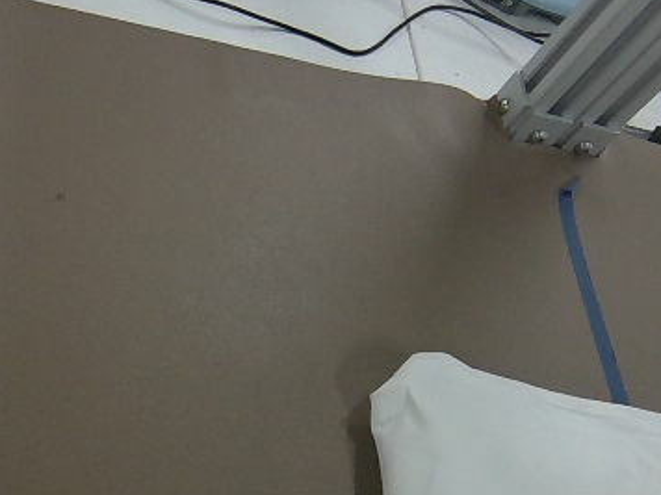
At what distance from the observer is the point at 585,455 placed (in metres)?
0.405

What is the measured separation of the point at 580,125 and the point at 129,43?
0.822ft

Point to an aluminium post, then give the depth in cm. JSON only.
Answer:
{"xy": [645, 23], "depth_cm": 45.3}

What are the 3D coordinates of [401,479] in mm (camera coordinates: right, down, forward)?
(30, 96, 354)

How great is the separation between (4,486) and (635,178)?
0.412 meters

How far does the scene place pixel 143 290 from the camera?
1.158 ft

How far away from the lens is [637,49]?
46.1 centimetres

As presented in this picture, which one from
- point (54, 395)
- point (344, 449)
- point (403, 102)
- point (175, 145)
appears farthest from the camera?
point (403, 102)

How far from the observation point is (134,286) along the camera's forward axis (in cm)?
35.2

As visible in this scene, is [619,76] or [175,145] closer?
[175,145]

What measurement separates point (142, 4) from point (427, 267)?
0.308 m

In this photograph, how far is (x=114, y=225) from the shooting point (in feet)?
1.197

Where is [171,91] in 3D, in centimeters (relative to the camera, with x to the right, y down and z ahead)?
(-7.7, -7.6, 42.3)

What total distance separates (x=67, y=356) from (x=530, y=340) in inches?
8.93

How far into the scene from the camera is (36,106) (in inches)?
15.05

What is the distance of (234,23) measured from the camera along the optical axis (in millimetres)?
636

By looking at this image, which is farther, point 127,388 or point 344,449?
point 344,449

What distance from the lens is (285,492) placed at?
1.079 ft
